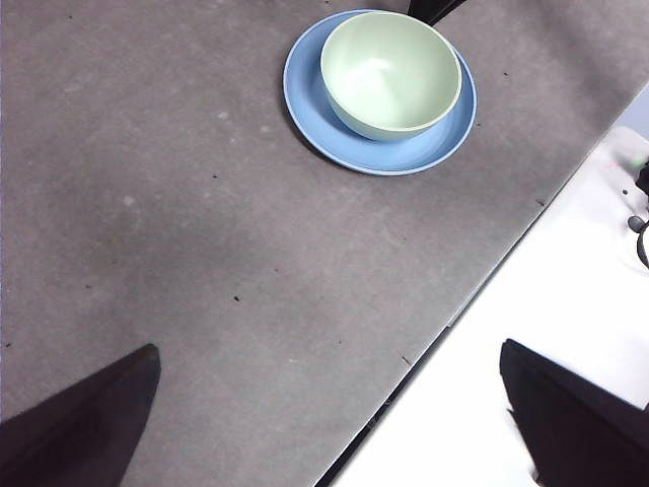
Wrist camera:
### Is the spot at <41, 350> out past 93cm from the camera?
No.

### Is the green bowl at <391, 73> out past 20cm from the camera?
Yes.

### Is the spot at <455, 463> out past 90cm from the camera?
No.

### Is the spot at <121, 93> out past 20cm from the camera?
Yes.

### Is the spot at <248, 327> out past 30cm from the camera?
Yes.

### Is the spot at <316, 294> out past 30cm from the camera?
Yes.

